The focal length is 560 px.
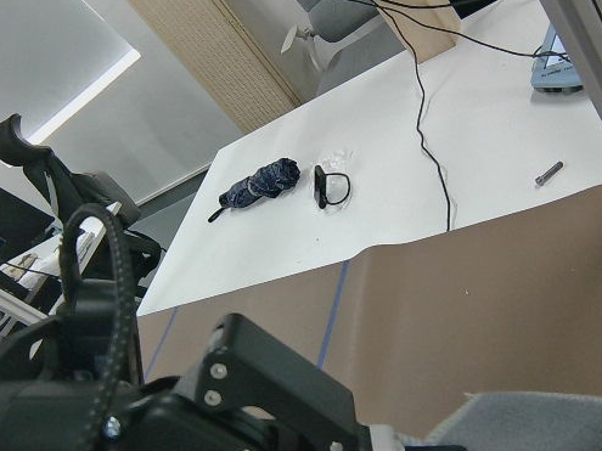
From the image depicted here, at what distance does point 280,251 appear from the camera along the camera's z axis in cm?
111.3

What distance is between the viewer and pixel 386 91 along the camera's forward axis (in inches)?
48.15

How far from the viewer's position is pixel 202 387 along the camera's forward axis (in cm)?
18.1

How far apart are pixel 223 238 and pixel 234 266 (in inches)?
5.28

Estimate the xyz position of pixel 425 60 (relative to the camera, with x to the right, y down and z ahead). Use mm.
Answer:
(263, -350, 1190)

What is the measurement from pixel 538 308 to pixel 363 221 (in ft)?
1.606

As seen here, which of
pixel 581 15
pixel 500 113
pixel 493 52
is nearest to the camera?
pixel 581 15

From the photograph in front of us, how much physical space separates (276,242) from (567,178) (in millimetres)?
584

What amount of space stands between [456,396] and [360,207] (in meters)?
0.539

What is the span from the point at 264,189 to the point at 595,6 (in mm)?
921

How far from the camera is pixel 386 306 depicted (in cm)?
65.6

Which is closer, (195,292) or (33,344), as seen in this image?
(33,344)

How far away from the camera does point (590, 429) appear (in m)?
0.204

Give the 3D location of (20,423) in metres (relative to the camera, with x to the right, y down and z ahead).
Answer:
(-0.087, 0.062, 0.178)

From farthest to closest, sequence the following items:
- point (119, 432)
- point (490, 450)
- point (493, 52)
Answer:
point (493, 52)
point (490, 450)
point (119, 432)

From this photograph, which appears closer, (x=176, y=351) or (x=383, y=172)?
(x=176, y=351)

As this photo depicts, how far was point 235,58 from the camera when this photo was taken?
2556 mm

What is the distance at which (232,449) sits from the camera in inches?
7.16

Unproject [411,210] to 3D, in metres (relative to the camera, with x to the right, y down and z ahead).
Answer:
(0.181, -0.024, 0.911)

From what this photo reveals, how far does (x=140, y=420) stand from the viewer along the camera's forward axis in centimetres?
17.8

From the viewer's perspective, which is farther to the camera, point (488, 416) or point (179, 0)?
point (179, 0)

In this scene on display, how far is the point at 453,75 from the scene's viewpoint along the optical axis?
1.079 metres

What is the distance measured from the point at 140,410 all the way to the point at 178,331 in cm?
82.2
